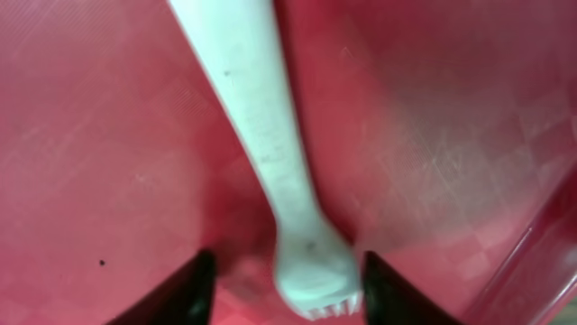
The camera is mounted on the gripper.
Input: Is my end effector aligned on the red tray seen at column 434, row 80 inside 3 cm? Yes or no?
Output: No.
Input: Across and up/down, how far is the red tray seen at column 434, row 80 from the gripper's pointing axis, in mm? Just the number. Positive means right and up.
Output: (39, 58)
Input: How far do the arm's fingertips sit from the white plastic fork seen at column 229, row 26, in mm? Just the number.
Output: 72
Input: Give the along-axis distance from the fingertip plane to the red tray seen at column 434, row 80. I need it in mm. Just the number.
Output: 7
